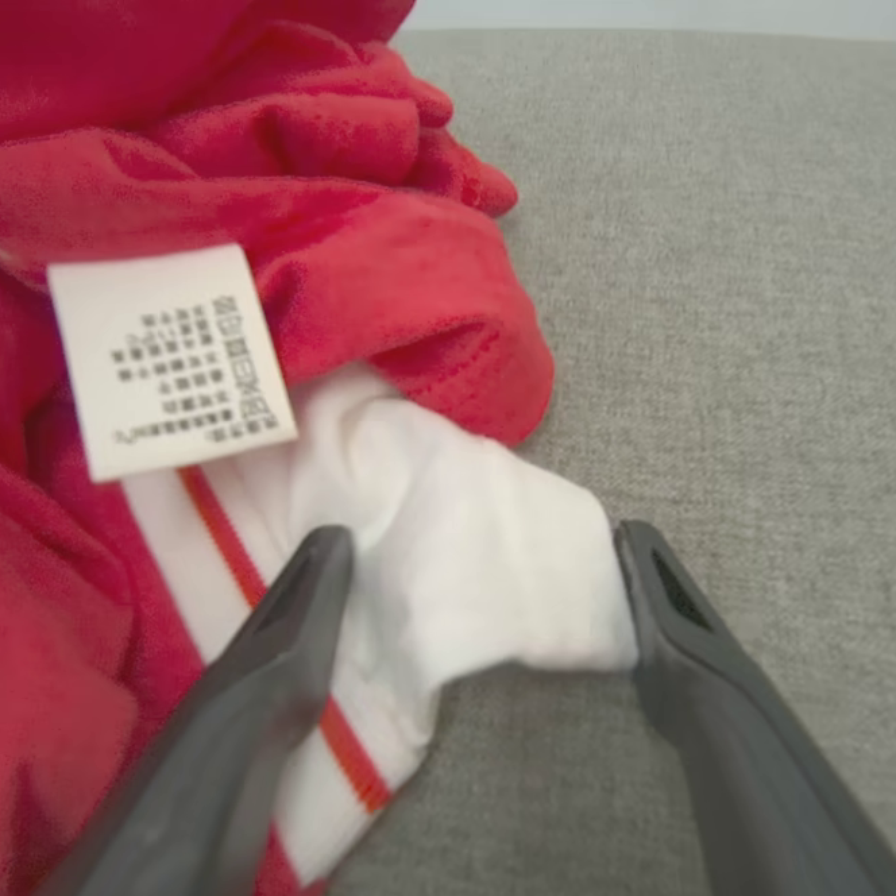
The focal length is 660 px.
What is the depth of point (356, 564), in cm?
10.2
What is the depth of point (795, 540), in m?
0.11
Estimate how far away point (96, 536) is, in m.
0.10
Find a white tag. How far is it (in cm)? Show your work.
Pixel: (163, 331)
Endpoints: (70, 376), (268, 332)
Size in pixels = √((268 - 70)² + (376 - 332)²) = 203 px
Real size ≈ 2.6 cm
Depth = focal length · real size / size in pixels = 660 · 2.6 / 203 = 8.5 cm
